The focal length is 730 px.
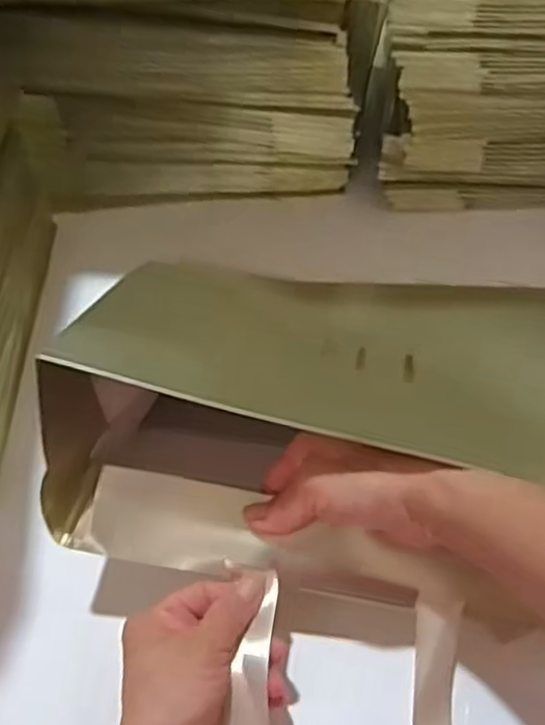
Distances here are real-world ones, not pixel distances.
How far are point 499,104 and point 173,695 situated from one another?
0.487 m

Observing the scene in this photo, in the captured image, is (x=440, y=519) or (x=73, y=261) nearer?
(x=440, y=519)

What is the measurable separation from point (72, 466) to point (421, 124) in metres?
0.393

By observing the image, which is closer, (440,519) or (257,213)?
(440,519)

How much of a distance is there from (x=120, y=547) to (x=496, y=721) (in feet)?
0.749

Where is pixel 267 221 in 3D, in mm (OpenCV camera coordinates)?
(-5, -125, 692)

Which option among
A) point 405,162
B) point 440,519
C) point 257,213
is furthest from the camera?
point 257,213

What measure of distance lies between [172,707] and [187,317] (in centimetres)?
21.7

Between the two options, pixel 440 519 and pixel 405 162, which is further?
pixel 405 162

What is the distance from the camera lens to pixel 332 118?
0.586m

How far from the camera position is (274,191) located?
26.06 inches

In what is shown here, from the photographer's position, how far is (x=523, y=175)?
2.024ft

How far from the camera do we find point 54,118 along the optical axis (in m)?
0.631

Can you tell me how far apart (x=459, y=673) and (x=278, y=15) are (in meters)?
0.444

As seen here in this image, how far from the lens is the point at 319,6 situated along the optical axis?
537mm

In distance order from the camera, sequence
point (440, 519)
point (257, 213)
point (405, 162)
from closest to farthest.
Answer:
point (440, 519) → point (405, 162) → point (257, 213)

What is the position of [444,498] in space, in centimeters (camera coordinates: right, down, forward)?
(7.9, 6.4, 32.9)

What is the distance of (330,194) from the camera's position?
681mm

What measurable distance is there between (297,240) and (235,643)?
0.412 metres

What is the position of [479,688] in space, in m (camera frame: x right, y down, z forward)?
(0.116, 0.183, 0.387)

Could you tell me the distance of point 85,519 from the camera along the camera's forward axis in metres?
0.392

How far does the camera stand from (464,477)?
325 mm

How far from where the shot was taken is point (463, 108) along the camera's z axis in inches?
23.27
